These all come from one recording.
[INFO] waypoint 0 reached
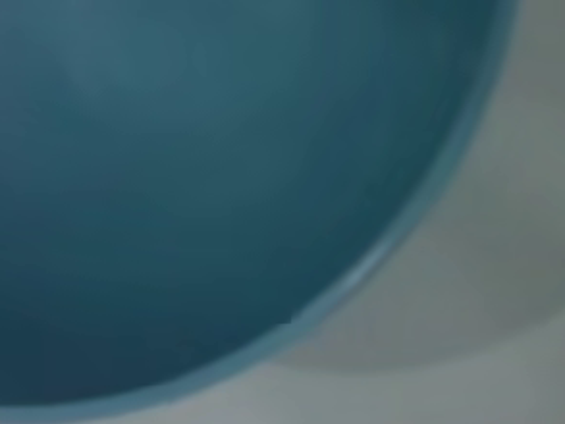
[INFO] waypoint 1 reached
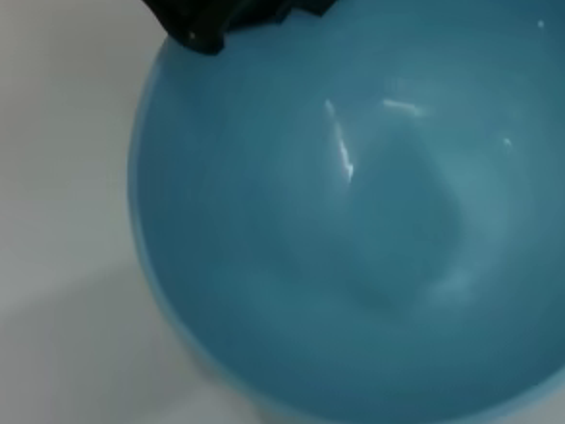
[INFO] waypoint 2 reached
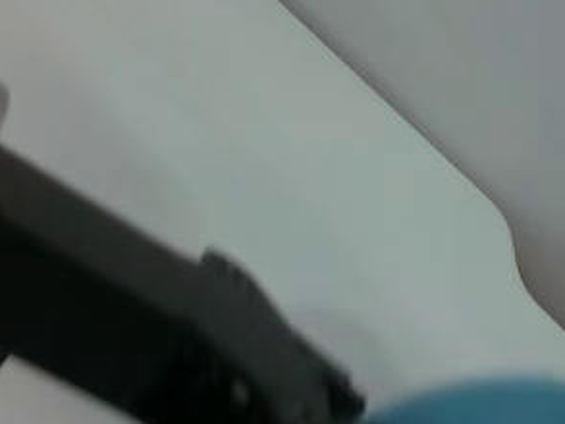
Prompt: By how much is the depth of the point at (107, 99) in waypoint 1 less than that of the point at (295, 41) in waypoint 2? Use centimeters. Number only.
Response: 13.7

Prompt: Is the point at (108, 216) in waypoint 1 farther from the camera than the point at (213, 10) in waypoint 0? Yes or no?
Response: yes

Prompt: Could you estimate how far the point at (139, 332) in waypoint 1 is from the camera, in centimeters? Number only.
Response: 39.5

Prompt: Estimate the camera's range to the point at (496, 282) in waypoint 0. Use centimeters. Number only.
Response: 24.3

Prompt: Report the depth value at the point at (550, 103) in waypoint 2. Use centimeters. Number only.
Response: 47.3

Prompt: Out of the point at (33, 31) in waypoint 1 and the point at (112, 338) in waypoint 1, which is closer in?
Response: point at (112, 338) in waypoint 1

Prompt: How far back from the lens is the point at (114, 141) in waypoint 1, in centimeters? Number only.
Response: 45.8

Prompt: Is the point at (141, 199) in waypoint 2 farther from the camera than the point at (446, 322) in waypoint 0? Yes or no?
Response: yes

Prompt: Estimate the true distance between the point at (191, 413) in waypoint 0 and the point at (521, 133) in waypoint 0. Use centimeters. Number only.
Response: 9.3

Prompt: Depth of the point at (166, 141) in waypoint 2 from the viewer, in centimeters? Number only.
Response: 54.0

